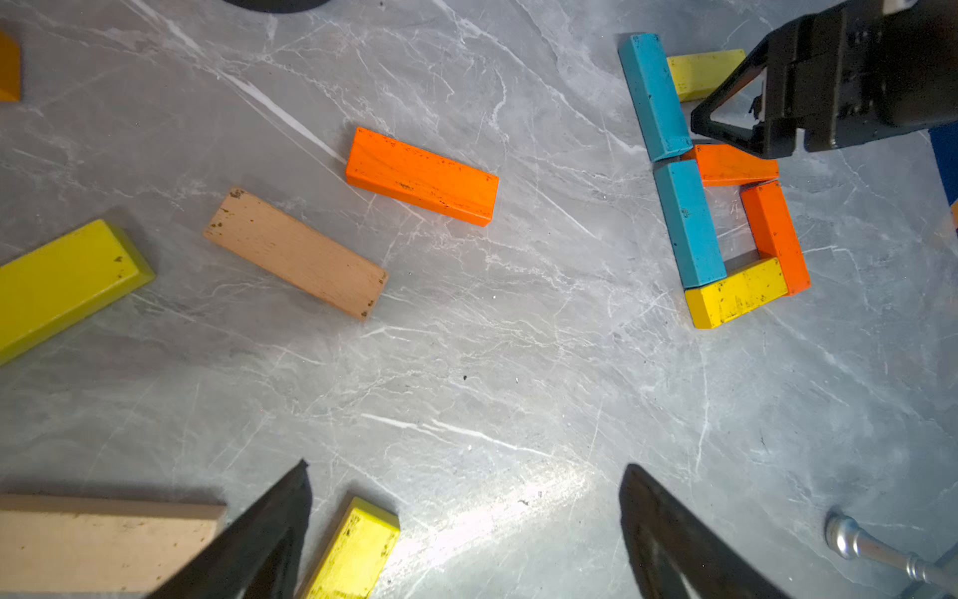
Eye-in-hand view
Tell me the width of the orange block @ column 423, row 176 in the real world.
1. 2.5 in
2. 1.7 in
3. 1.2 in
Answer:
3
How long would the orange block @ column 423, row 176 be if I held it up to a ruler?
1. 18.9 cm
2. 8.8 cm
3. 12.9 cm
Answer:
2
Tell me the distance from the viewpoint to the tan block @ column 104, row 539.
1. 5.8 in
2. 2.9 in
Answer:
1
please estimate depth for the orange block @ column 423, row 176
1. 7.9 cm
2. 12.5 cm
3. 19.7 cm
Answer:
3
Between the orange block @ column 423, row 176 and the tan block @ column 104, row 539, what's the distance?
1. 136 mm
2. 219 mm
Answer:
2
